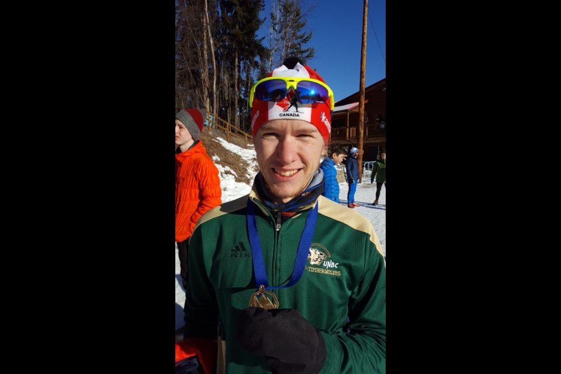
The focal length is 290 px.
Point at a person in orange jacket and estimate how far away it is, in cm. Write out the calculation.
Position in the image: (191, 180)
Edge pixels: (186, 289), (193, 108)
Size in the image = sqrt((193 - 186)^2 + (289 - 108)^2) = 181 px
True size ≈ 131.2 cm
Distance from the camera = focal length * true size / size in the image = 290 * 131.2 / 181 = 210.2 cm
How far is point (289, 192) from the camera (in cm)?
104.4
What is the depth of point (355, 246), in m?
1.022
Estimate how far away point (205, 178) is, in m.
2.098
